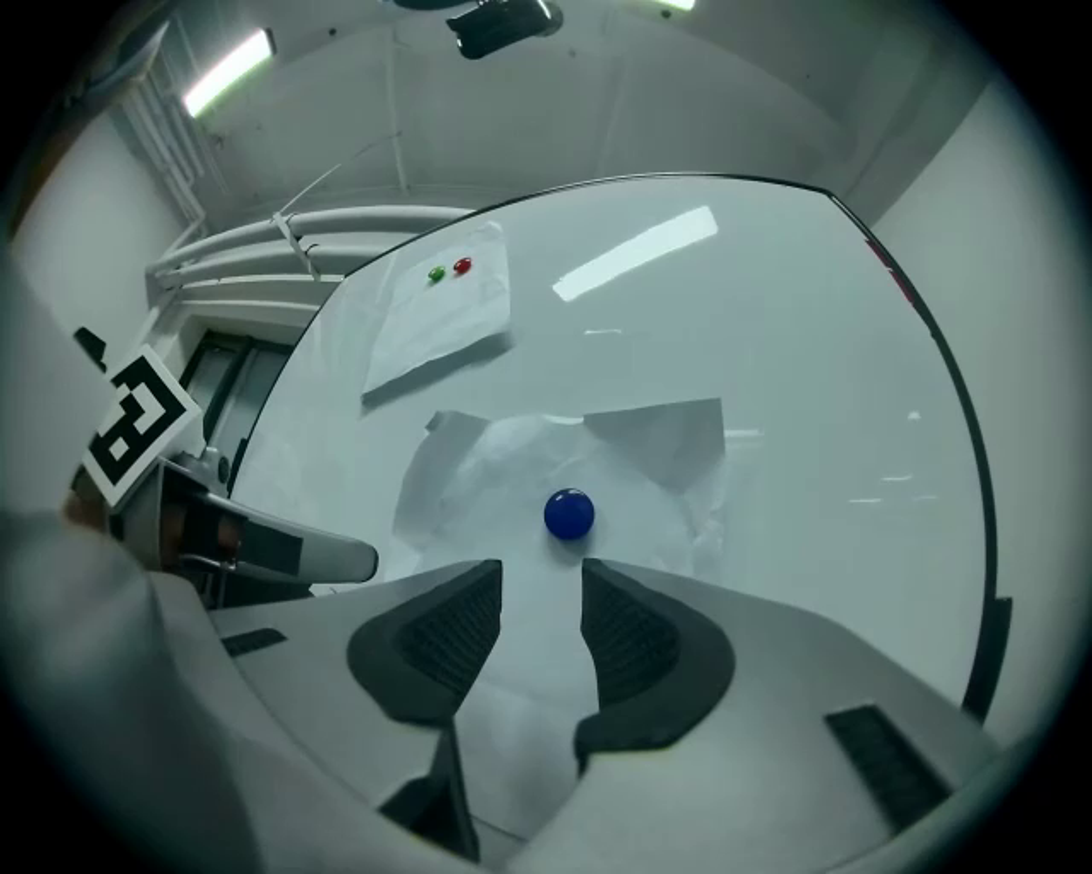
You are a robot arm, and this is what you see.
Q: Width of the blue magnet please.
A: 1.1 inches.
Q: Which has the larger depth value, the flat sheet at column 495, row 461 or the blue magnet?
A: The flat sheet.
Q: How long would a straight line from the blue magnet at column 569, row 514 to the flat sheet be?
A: 2.6 inches.
